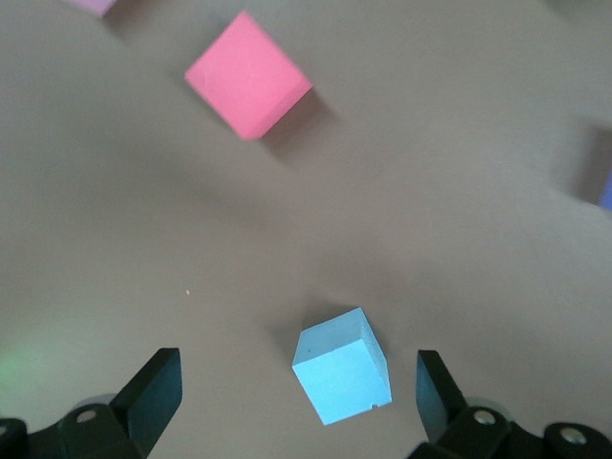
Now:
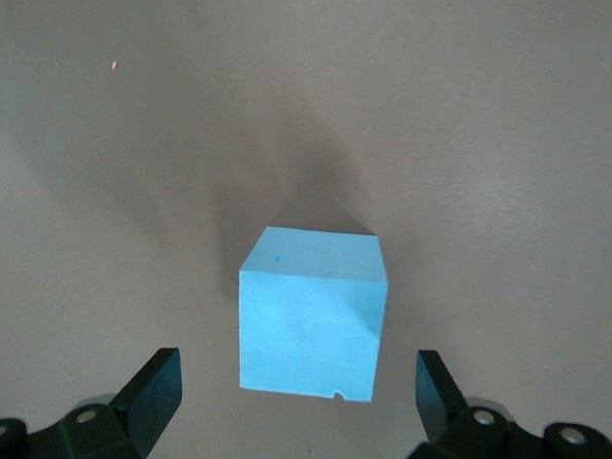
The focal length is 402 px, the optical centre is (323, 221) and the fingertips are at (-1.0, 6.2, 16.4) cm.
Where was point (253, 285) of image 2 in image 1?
[303, 370]
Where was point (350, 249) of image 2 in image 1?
[348, 323]
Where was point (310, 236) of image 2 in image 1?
[324, 326]
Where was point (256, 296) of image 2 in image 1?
[307, 375]
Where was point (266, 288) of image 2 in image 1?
[309, 369]
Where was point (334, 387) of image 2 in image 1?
[370, 401]
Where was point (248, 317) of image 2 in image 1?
[309, 387]
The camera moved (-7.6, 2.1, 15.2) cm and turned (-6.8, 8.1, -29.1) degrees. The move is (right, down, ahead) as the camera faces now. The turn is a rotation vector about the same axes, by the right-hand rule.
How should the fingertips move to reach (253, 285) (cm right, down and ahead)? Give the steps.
Match in image 1: (303, 370)
Lens distortion: small
Without the rotation = (303, 370) rotated by (6.8, -8.1, 29.1) degrees = (191, 281)
Shift in x = 191 - 253 = -62 px
Pixels from centre = 191 - 323 = -132 px
Depth = (focal length * move right - pixels from centre * move ahead) / shift = (402 * (-7.6) - (-132) * 15.2) / (-62) = (-3055.2 - (-2006.4)) / (-62) = -1048.8 / (-62) = 16.9 cm
Right of the camera = (x - centre x) * depth / focal length = (253 - 323) * 16.9 / 402 = -2.9 cm
Down from the camera = (y - centre y) * depth / focal length = (285 - 221) * 16.9 / 402 = 2.7 cm
From the fingertips = (right, down, depth) - fingertips = (-2.9, 2.7, 16.9) - (-1.0, 6.2, 16.4) = (-1.9, -3.5, 0.5) cm
If I closed now, would that point be between the fingertips? no
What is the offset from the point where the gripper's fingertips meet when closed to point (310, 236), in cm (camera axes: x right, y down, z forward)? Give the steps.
Match in image 1: (324, 326)
Lens distortion: small
Without the rotation = (324, 326) rotated by (6.8, -8.1, 29.1) degrees = (230, 253)
Shift in x = 230 - 310 = -80 px
Pixels from centre = 230 - 323 = -93 px
Depth = (focal length * move right - pixels from centre * move ahead) / shift = (402 * (-7.6) - (-93) * 15.2) / (-80) = (-3055.2 - (-1413.6)) / (-80) = -1641.6 / (-80) = 20.5 cm
Right of the camera = (x - centre x) * depth / focal length = (310 - 323) * 20.5 / 402 = -0.7 cm
Down from the camera = (y - centre y) * depth / focal length = (236 - 221) * 20.5 / 402 = 0.8 cm
From the fingertips = (right, down, depth) - fingertips = (-0.7, 0.8, 20.5) - (-1.0, 6.2, 16.4) = (0.3, -5.4, 4.1) cm
If I closed now, would that point be between the fingertips? no
